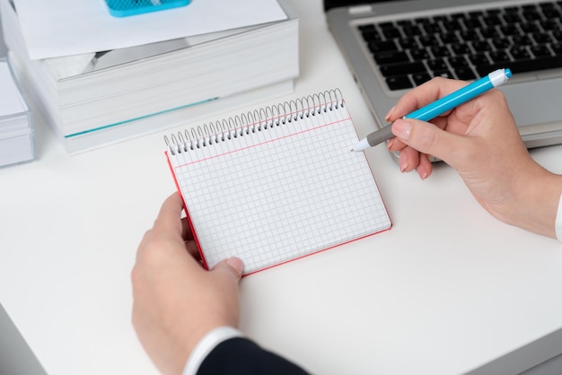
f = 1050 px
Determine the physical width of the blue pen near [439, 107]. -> Something like 1.0 cm.
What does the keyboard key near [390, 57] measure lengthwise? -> 3.0 cm.
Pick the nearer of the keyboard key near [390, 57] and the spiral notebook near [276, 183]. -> The spiral notebook is the nearer one.
